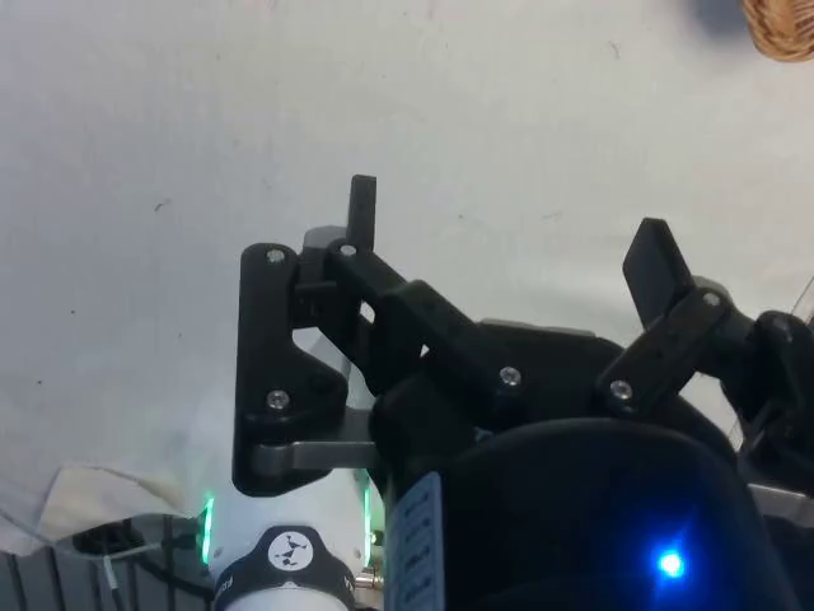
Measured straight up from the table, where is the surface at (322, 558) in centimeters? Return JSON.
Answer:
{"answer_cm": 12}
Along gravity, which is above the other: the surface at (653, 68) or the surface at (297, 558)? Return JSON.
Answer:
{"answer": "surface at (297, 558)"}
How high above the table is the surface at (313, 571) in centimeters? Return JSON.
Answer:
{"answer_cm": 14}
